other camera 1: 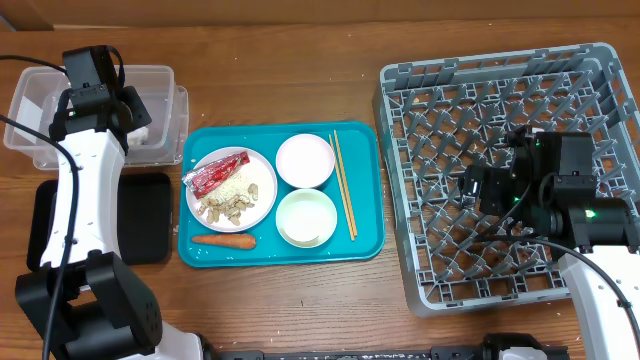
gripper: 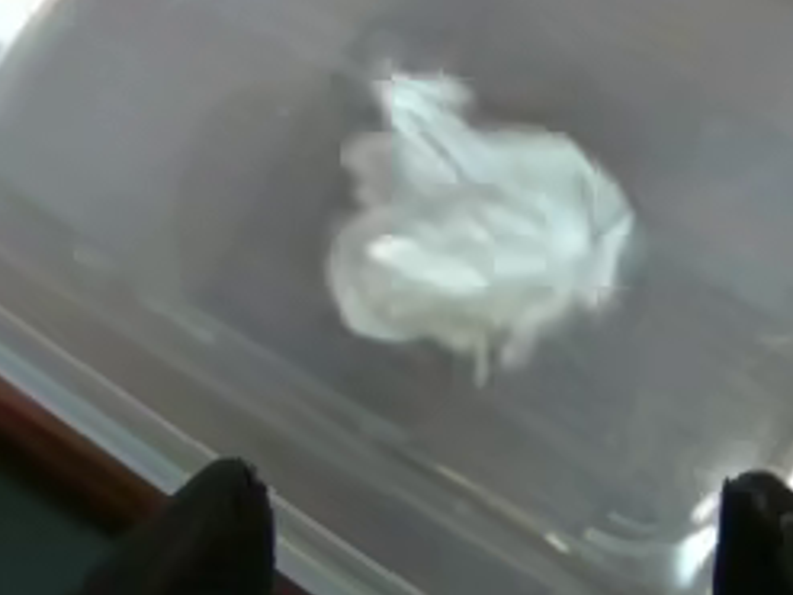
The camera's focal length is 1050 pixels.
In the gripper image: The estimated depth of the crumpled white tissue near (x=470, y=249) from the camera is 10.0 inches.
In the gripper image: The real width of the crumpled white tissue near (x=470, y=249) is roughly 2.8 inches.
